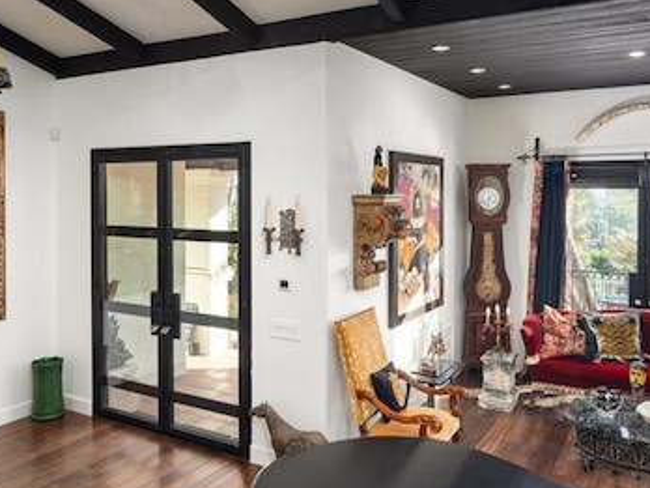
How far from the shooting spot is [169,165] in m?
5.23

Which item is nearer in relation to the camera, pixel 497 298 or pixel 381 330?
pixel 381 330

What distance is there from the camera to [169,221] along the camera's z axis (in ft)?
17.2

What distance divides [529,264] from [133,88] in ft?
13.9

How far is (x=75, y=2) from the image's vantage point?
4.88m

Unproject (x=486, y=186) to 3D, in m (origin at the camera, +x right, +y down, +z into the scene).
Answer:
(1.68, -0.59, 6.71)

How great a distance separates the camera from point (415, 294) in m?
5.78

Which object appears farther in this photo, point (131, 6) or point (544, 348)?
point (544, 348)

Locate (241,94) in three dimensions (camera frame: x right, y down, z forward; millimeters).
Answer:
(-600, -1074, 4839)

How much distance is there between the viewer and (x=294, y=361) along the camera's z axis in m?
4.57

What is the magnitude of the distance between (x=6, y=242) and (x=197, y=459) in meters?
2.53

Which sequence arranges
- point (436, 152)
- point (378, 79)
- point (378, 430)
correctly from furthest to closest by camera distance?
1. point (436, 152)
2. point (378, 79)
3. point (378, 430)

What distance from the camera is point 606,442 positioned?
4.61 m

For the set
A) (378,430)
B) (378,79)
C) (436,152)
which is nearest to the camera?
(378,430)

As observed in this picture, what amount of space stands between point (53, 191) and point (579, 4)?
15.1 feet

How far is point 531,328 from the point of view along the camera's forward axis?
5941 millimetres

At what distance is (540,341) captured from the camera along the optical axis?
592 centimetres

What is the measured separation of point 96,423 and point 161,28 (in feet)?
10.9

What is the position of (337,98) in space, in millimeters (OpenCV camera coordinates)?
(89, -990, 4545)

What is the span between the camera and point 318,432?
4355mm

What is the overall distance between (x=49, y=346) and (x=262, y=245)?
2.59 m

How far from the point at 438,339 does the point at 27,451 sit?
3.62 metres

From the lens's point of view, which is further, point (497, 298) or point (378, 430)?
point (497, 298)
